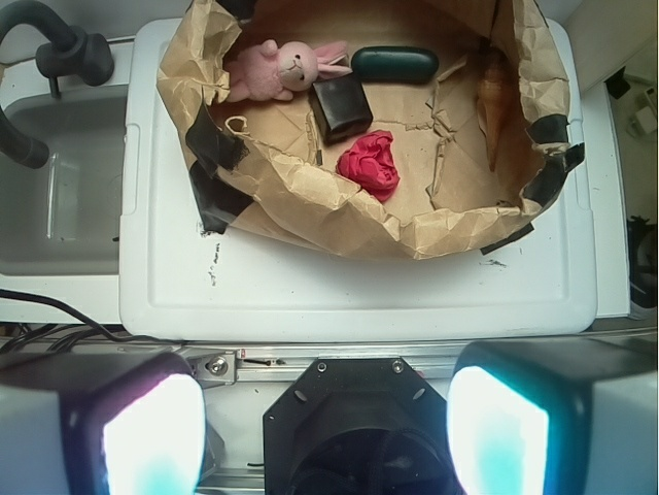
Question: paper ball visible? Return a boolean.
Answer: true

Question: How far is the point at (223,316) located from the point at (607,117)? In cm, please.
Answer: 40.0

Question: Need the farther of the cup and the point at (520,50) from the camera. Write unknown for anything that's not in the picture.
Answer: unknown

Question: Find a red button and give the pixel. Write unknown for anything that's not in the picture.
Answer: unknown

Question: How far is the point at (63,129) from where the picture was taken? In cm, please.
Answer: 30.2

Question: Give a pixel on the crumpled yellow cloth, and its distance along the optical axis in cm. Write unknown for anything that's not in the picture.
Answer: unknown

